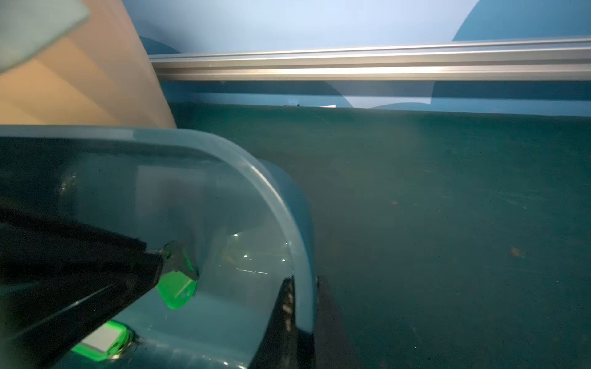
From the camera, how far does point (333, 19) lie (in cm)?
29.6

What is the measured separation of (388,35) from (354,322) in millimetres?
329

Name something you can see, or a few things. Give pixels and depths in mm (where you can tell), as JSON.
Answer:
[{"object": "green-tagged key", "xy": [178, 287], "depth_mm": 134}, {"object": "storage box", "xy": [289, 223]}]

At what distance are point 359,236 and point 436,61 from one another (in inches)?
9.05

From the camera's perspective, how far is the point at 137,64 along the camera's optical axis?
246 mm

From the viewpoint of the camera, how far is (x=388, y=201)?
0.733 ft

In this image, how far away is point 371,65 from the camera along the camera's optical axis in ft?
0.928

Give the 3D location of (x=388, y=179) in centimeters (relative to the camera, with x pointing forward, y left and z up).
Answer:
(24.4, -11.1, -0.1)

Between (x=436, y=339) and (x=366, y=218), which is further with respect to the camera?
(x=366, y=218)

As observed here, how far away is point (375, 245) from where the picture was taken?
194 millimetres

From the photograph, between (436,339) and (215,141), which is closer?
(215,141)

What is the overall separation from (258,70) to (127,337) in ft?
1.074

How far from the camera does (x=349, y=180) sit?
9.84 inches

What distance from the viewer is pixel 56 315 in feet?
0.228

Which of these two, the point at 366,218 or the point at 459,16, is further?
the point at 459,16

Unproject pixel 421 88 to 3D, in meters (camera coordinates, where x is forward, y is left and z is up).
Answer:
(0.310, -0.190, 0.124)

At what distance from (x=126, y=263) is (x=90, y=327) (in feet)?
0.080

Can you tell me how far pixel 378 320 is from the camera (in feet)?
0.514
